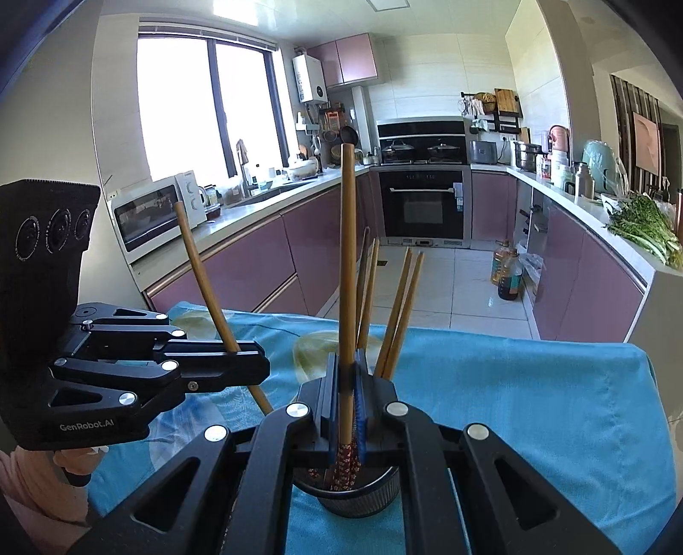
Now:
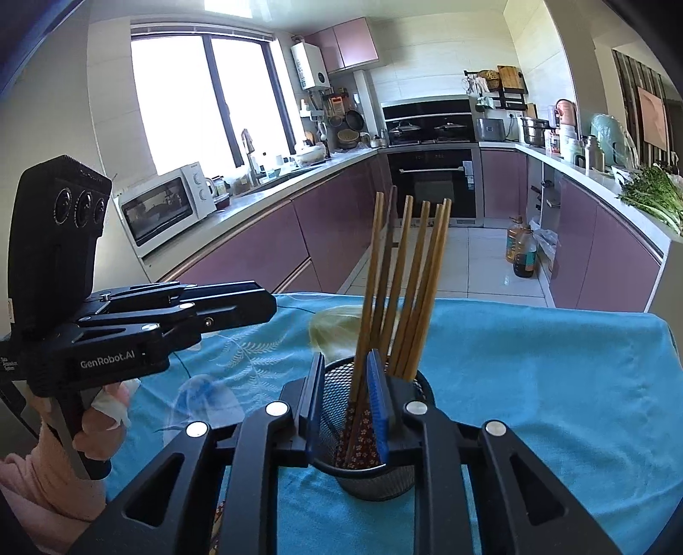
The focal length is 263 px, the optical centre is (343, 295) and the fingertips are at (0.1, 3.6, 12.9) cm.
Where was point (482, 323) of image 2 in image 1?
[461, 353]
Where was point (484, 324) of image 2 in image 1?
[463, 354]
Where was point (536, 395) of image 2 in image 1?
[512, 424]
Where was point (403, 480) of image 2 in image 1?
[382, 496]
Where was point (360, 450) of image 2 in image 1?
[340, 472]
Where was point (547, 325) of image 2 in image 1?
[525, 356]
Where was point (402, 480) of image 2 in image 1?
[381, 496]
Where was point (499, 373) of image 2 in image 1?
[476, 402]
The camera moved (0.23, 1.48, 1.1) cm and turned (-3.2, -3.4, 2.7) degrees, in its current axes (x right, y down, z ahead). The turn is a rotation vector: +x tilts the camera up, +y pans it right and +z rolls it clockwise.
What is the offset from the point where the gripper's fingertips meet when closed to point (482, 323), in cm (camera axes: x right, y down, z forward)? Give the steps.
Match in image 1: (461, 353)
Lens distortion: too large to triangulate
Estimated depth ≈ 27.9 cm
Right of the camera ≈ 16.4 cm
Down from the camera ≈ 3.3 cm
Offset = (right, down, depth) − fingertips = (16.4, 3.3, 27.9) − (0.1, 3.6, 12.9) = (16.3, -0.3, 15.0) cm
Between the fingers? no
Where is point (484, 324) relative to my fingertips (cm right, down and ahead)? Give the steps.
Match in image 1: (463, 354)
Lens distortion: too large to triangulate
Estimated depth ≈ 27.6 cm
Right of the camera ≈ 16.5 cm
Down from the camera ≈ 3.4 cm
Offset = (right, down, depth) − fingertips = (16.5, 3.4, 27.6) − (0.1, 3.6, 12.9) = (16.4, -0.2, 14.7) cm
Between the fingers? no
